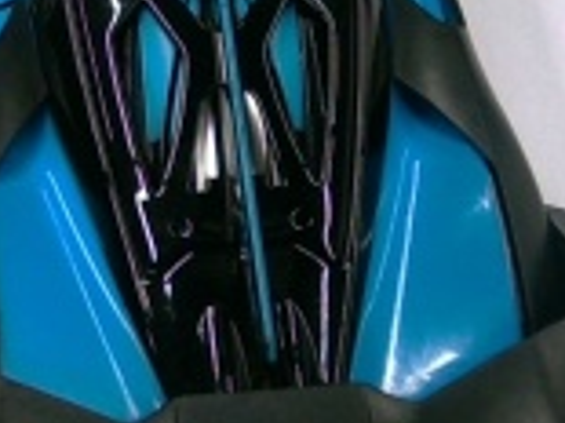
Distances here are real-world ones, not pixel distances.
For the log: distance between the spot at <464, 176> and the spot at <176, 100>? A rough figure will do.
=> About 3cm
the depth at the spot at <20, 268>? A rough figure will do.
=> About 7cm
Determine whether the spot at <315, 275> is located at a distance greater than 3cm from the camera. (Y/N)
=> Y
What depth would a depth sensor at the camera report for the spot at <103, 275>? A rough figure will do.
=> About 7cm
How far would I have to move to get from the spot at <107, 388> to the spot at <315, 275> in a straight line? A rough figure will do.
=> About 2cm
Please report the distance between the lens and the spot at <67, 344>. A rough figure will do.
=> About 7cm
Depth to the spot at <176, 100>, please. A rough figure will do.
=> About 7cm
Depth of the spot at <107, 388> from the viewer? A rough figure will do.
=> About 7cm
